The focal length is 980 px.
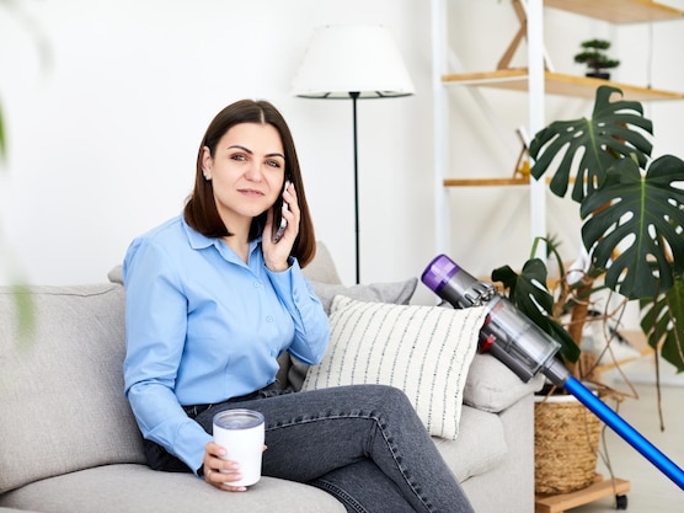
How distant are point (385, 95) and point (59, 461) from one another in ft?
6.47

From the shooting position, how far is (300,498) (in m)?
1.71

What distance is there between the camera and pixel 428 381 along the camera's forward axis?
7.57ft

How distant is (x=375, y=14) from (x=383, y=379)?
1980mm

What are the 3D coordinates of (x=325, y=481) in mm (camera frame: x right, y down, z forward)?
(-32, 432, 1884)

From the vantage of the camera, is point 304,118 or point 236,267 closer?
point 236,267

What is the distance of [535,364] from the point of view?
2.52 metres

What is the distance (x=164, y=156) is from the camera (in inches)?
116

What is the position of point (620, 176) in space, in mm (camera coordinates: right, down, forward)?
(754, -216, 2655)

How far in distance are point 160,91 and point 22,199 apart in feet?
2.03

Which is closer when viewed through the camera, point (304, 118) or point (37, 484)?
point (37, 484)

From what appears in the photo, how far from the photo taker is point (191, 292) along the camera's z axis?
6.32 feet

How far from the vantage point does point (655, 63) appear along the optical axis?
6079 mm

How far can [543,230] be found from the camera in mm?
3622

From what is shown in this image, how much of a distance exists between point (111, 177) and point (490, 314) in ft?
3.68

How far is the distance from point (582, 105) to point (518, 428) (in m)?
3.23

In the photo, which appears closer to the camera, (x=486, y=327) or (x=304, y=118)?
(x=486, y=327)

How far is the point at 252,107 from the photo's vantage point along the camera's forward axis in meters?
2.12

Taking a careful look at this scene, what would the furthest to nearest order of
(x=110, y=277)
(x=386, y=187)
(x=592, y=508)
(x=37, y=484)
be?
(x=386, y=187) → (x=592, y=508) → (x=110, y=277) → (x=37, y=484)

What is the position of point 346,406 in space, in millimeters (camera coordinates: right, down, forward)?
(8, 283, 1851)

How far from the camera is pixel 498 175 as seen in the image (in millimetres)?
4751

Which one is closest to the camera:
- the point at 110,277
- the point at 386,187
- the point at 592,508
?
the point at 110,277

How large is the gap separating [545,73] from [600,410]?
158cm
